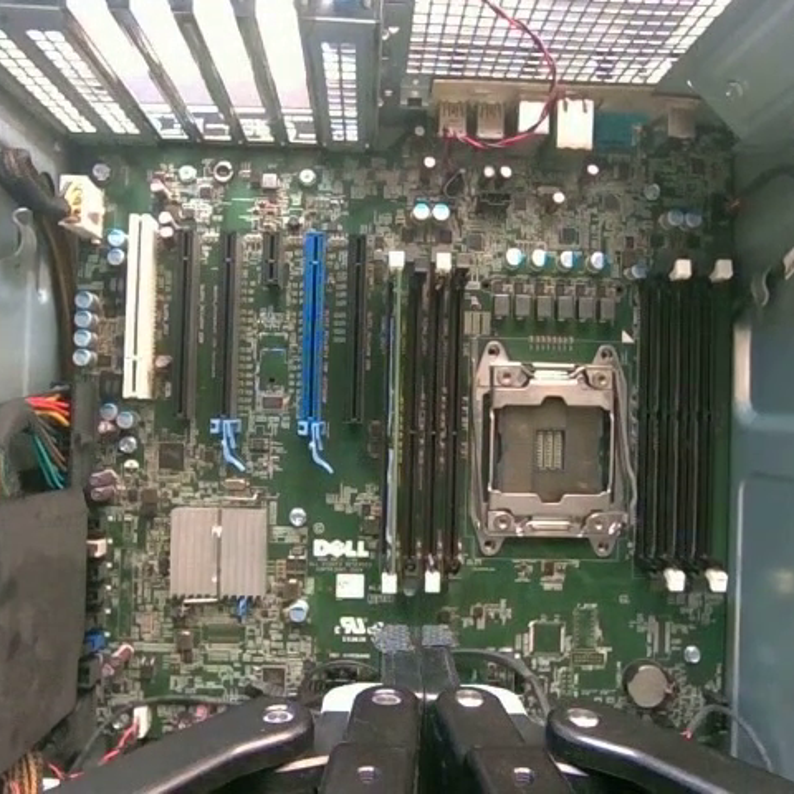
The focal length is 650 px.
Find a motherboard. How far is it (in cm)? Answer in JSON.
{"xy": [384, 414], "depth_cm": 32.1}
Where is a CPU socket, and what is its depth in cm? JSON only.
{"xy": [545, 420], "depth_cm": 32.1}
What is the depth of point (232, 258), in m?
0.312
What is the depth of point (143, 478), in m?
0.318
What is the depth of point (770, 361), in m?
0.304
